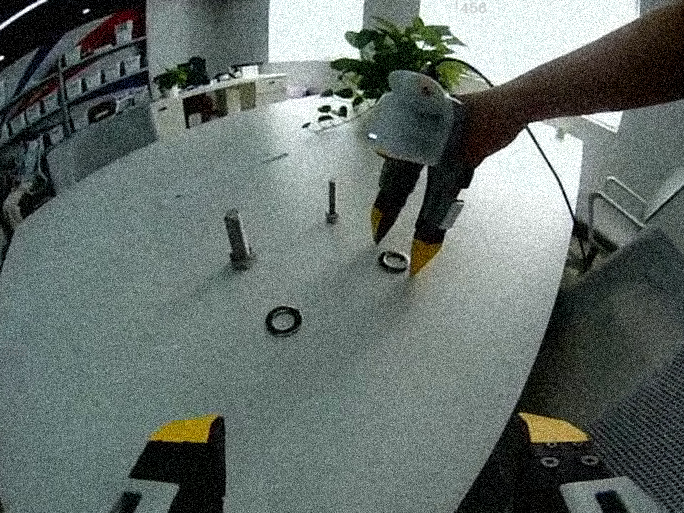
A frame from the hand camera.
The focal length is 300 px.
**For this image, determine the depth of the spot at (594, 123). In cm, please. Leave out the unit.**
141.1

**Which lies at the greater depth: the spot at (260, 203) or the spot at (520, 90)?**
spot at (260, 203)

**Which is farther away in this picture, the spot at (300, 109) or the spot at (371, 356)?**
spot at (300, 109)

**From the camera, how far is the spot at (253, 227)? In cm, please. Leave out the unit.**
39.4

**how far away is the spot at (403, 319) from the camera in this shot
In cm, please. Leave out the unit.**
27.2

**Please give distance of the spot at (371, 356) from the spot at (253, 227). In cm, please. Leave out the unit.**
24.3

